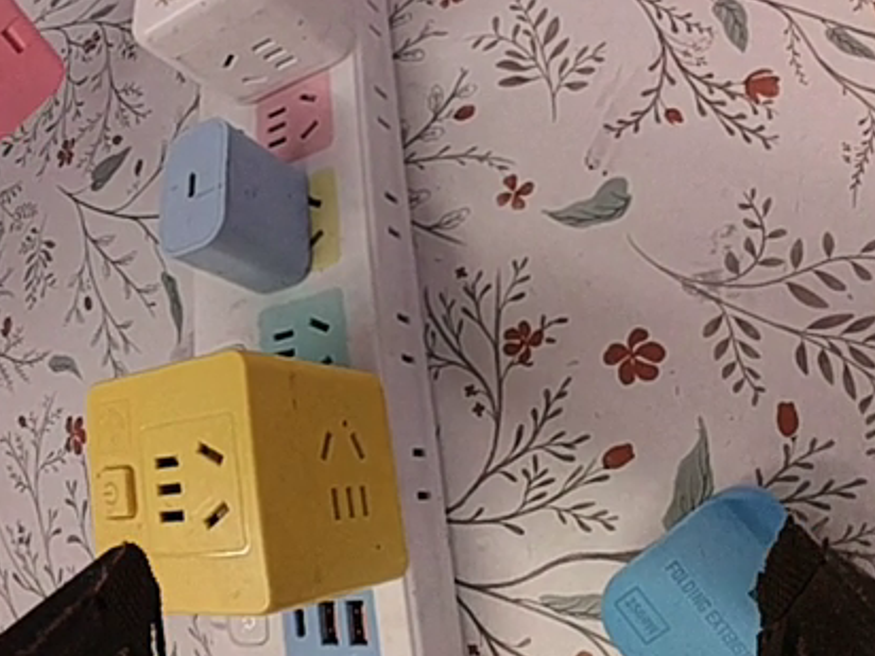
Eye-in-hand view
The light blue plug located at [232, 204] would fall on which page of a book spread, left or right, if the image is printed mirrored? Right
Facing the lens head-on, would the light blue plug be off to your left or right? Right
